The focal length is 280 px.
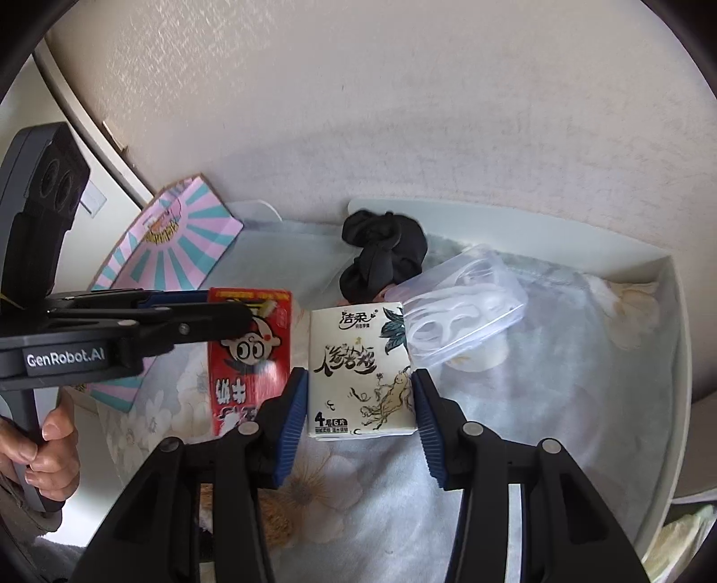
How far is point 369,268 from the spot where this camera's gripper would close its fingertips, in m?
0.071

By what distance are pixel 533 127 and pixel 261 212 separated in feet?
0.922

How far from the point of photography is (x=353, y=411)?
0.332 ft

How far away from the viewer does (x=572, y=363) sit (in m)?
0.122

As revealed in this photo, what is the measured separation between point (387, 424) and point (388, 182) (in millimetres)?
160

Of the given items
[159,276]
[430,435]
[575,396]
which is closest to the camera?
[430,435]

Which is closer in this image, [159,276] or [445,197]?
[445,197]

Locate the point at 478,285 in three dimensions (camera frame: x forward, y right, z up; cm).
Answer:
(16.2, 7.7, 1.2)

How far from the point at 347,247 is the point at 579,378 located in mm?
205

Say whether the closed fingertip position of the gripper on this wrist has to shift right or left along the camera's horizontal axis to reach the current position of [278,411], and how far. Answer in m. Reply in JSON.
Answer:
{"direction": "left", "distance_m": 0.028}

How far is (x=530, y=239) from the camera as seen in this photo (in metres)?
0.152

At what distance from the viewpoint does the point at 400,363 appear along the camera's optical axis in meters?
0.109

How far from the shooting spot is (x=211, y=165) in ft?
0.845

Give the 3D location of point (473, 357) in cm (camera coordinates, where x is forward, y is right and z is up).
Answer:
(15.0, 6.9, -3.1)

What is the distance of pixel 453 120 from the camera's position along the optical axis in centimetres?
12.1

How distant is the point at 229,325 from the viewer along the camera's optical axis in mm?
121

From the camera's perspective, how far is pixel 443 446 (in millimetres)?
70

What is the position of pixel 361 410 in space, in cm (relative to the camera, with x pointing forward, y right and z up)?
(10.1, 0.2, -4.1)

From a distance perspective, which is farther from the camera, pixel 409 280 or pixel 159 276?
pixel 159 276

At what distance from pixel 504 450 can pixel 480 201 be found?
15.0 cm

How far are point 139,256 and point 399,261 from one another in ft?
0.888

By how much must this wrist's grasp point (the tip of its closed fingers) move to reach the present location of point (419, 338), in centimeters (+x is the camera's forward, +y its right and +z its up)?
(3.0, 3.6, 1.6)

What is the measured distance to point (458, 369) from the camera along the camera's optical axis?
0.150 metres

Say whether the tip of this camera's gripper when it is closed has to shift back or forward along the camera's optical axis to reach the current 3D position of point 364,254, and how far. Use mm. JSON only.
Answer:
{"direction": "forward", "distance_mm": 43}

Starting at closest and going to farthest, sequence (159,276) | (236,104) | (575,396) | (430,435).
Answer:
1. (430,435)
2. (575,396)
3. (236,104)
4. (159,276)

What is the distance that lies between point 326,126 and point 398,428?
7.40 inches

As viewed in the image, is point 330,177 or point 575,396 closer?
point 575,396
